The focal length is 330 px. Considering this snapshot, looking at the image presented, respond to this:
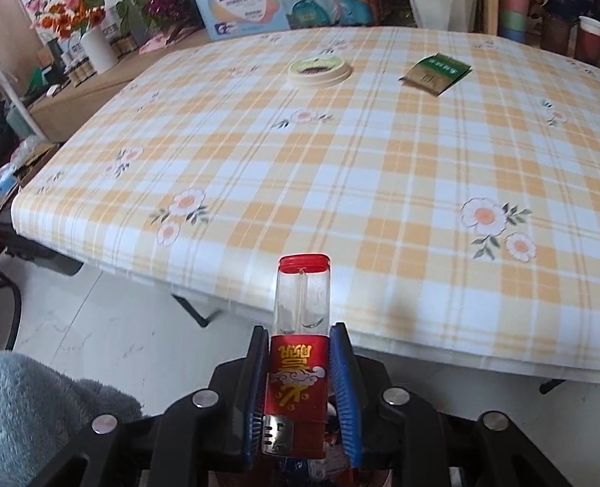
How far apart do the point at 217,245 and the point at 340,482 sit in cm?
44.3

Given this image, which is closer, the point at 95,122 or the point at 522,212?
the point at 522,212

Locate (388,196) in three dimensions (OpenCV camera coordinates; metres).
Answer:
(0.073, -0.039, 0.265)

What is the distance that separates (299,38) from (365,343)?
1.907 feet

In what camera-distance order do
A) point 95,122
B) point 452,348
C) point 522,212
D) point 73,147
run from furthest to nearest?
point 95,122, point 73,147, point 522,212, point 452,348

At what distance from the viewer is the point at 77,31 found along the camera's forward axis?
0.873m

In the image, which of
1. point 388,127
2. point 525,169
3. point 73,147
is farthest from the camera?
point 73,147

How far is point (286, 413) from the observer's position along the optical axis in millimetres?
104

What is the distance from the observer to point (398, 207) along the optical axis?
10.10 inches

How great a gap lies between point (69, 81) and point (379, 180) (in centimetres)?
165.9

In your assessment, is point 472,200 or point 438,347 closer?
point 438,347

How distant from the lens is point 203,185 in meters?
0.323

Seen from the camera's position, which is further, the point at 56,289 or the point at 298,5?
the point at 56,289

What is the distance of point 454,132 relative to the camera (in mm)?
301

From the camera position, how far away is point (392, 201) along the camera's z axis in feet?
0.854

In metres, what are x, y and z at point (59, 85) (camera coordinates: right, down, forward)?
(-1.198, -0.806, 1.191)

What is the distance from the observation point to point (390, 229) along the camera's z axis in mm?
245

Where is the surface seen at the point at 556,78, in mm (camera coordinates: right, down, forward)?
(404, -266, 356)

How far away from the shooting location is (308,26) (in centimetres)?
61.8

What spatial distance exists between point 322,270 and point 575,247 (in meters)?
0.219

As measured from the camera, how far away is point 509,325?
184 mm

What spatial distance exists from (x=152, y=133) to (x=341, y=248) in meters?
0.349

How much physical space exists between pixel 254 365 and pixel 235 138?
0.321 metres
